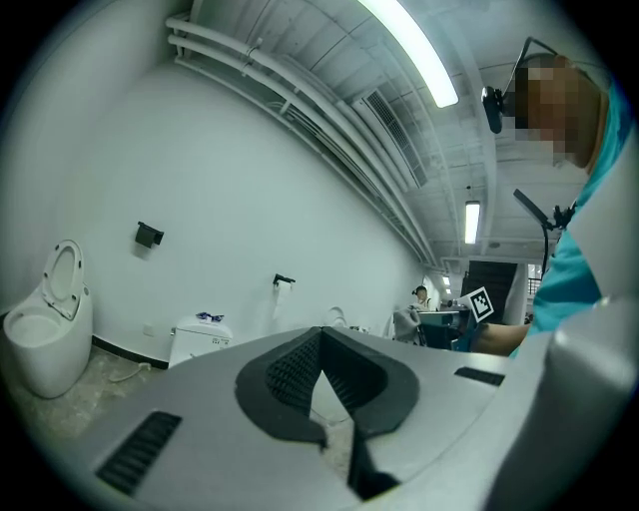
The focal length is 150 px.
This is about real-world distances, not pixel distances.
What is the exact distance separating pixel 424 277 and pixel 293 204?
452.6cm

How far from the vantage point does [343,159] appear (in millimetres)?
1615

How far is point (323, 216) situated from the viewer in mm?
1644

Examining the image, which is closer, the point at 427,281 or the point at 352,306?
the point at 352,306

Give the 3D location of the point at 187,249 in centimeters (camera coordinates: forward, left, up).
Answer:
(89.0, 96.4, 4.3)

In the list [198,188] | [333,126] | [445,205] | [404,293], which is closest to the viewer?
[198,188]

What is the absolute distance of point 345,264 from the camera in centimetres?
188.6

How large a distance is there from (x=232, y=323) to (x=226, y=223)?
833 millimetres

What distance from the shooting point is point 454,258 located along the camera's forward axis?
284.5cm

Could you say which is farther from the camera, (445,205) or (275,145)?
(445,205)

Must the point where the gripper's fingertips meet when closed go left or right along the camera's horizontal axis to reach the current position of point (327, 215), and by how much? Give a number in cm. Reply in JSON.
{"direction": "right", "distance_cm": 8.7}

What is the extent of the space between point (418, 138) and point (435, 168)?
1.623ft

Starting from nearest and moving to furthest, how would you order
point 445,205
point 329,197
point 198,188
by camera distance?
point 198,188 < point 329,197 < point 445,205

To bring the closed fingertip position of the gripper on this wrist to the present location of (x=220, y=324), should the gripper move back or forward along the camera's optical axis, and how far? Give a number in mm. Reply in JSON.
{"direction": "forward", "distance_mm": 737}

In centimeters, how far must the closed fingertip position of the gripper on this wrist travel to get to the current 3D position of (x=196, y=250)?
123.7

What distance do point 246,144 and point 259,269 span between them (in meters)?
1.135

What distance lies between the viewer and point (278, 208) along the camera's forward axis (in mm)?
1322

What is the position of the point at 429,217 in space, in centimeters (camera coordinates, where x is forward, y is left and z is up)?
(239.7, -205.0, 70.5)

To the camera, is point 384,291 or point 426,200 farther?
point 384,291

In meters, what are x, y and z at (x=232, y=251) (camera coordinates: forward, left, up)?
(1.099, 0.695, 0.031)

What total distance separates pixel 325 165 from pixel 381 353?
1922mm

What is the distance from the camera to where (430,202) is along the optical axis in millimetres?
2059

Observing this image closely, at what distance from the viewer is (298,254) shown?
1.472 meters

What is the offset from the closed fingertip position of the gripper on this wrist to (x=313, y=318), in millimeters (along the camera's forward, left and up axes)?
(1498, 82, -665)

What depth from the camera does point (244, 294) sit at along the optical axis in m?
1.166

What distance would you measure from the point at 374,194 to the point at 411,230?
1.028 metres

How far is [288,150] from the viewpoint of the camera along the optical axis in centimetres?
133.2
